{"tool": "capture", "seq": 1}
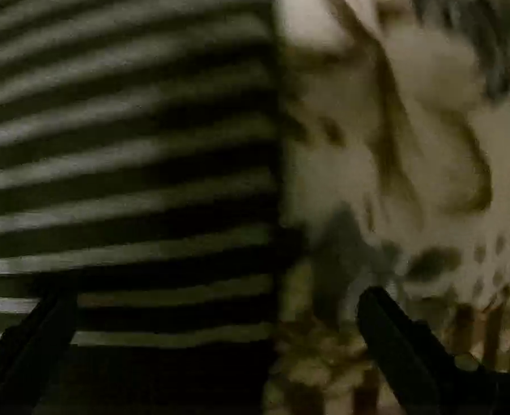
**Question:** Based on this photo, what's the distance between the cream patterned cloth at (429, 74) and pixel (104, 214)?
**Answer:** 6.0 inches

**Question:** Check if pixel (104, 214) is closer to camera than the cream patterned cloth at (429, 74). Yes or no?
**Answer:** Yes

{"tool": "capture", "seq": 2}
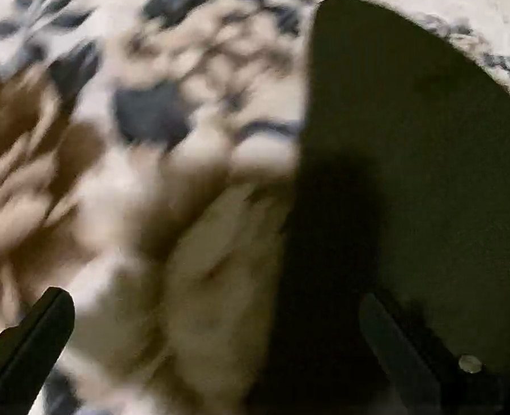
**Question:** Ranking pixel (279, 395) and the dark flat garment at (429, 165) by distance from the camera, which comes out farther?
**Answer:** The dark flat garment at (429, 165)

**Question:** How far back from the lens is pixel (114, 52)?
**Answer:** 6.7 inches

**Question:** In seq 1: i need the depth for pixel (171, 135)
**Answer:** 4.7 inches

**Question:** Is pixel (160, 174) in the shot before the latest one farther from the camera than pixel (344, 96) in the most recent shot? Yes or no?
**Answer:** No

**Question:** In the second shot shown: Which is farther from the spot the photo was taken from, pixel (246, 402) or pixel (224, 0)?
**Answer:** Pixel (224, 0)

